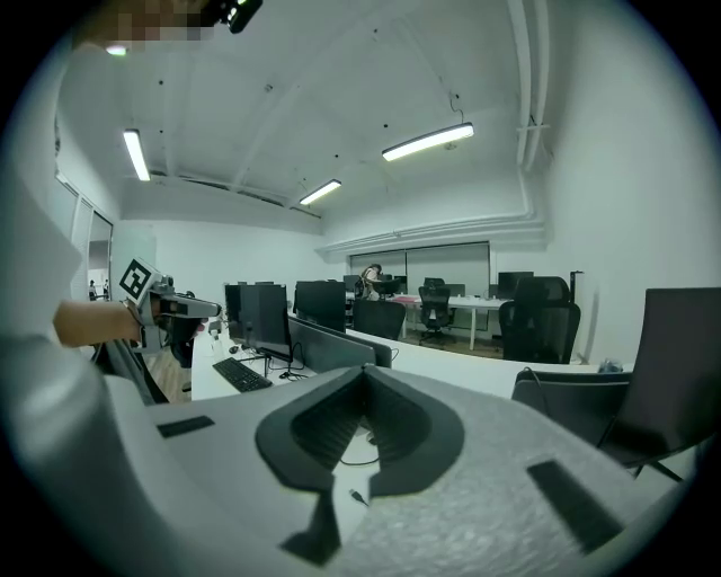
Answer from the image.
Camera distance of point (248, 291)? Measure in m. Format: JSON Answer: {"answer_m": 0.84}
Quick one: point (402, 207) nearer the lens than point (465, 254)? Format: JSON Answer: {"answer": false}
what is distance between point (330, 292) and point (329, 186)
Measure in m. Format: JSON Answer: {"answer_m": 2.60}
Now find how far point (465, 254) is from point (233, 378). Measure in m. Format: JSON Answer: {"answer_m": 3.78}
